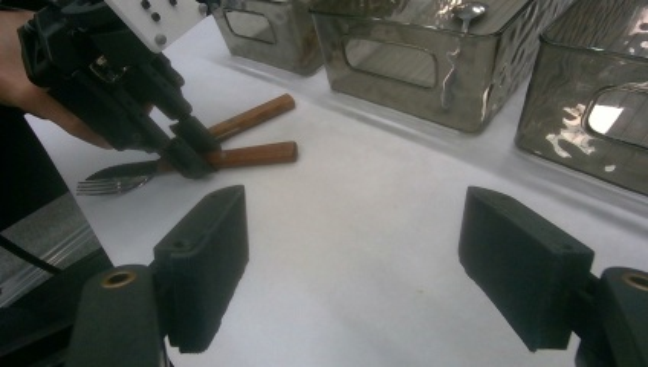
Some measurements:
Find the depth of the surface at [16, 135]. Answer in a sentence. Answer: The range from the camera to the surface at [16, 135] is 1.074 m.
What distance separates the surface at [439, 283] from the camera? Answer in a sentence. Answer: The distance between the lens and the surface at [439, 283] is 0.179 m.
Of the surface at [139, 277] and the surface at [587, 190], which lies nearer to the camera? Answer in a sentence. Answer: Of the surface at [139, 277] and the surface at [587, 190], nearest the camera position is the surface at [139, 277].
